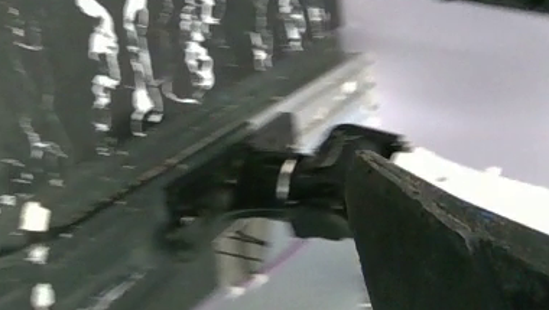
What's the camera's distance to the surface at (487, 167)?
Estimated at 0.776 metres.
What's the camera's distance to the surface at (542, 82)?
Estimated at 0.708 metres.
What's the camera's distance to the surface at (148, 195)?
Estimated at 0.492 metres.
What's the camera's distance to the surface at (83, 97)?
Estimated at 0.422 metres.
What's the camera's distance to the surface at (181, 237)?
Estimated at 0.525 metres.
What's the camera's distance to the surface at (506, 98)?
Estimated at 0.732 metres.
